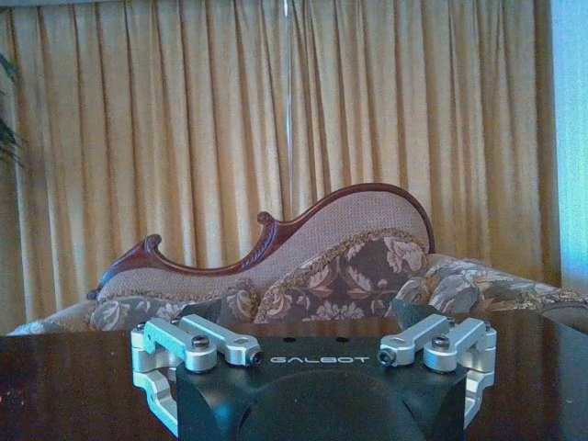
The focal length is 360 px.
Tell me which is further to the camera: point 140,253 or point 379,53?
point 379,53

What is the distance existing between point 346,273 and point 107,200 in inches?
64.86

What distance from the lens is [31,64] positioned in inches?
87.95

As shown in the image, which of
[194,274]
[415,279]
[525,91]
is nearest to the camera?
[415,279]

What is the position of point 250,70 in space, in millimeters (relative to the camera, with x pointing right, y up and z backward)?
(-243, 952, -2222)

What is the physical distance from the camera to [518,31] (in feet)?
7.21

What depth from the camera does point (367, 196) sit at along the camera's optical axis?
1.72 meters

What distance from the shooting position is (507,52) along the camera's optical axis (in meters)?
2.22

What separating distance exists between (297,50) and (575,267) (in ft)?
6.33

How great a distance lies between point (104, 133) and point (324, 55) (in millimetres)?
1469

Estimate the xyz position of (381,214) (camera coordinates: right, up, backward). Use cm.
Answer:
(42.9, 4.2, -167.4)

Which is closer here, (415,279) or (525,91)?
(415,279)

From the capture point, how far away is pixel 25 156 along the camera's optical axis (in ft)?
7.42

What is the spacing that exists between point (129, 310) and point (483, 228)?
6.673 ft

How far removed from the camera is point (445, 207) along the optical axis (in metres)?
2.27

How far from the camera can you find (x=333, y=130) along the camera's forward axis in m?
2.25

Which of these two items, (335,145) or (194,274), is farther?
(335,145)

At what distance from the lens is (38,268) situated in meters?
2.28

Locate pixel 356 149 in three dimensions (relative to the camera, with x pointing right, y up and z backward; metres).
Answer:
(0.419, 0.468, -2.265)

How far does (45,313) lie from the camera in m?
2.29

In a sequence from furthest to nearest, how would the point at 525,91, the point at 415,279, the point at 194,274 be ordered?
the point at 525,91 > the point at 194,274 > the point at 415,279

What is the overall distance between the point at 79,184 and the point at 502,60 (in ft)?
9.09

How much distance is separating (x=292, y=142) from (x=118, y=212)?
3.903 ft
